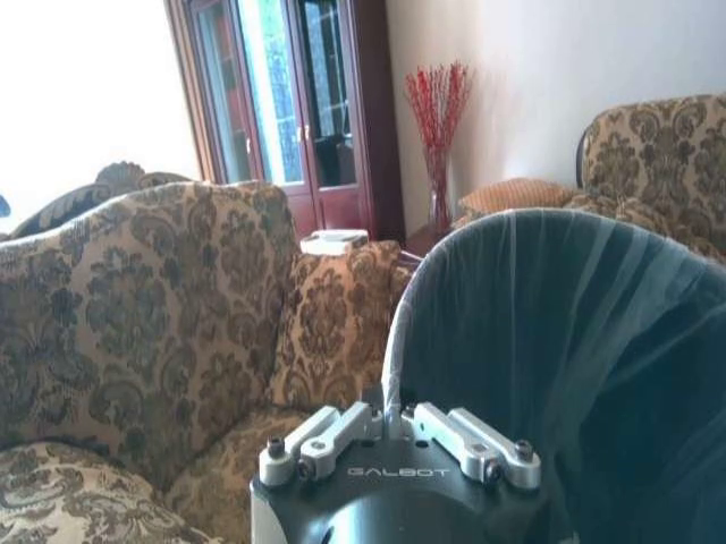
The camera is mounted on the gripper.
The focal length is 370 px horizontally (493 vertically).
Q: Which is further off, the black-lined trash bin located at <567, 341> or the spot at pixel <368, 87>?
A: the spot at pixel <368, 87>
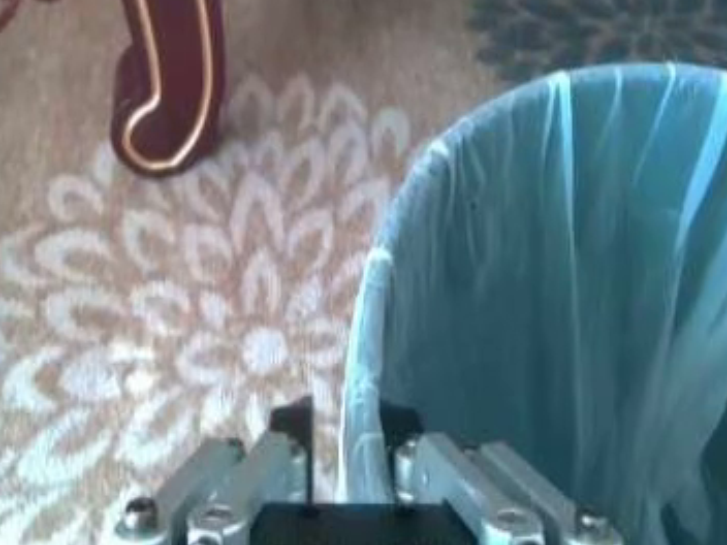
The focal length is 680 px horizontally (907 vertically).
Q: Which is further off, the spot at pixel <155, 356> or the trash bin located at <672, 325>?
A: the spot at pixel <155, 356>
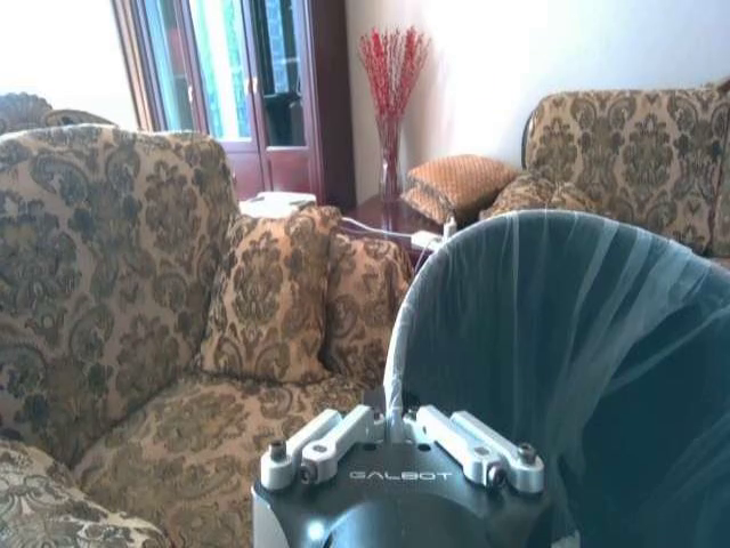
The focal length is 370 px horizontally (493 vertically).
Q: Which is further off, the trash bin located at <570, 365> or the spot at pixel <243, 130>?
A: the spot at pixel <243, 130>
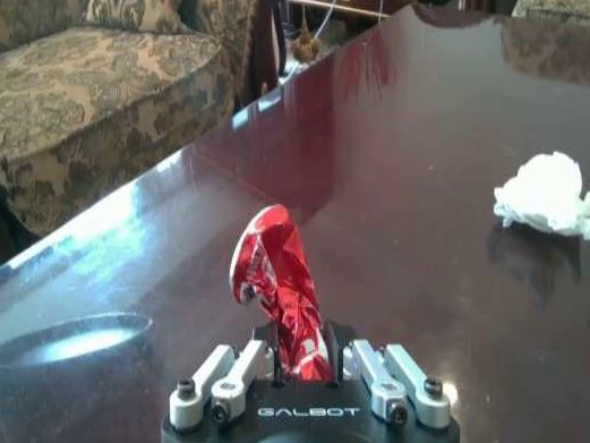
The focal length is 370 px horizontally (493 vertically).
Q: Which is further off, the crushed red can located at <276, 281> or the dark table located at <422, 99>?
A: the dark table
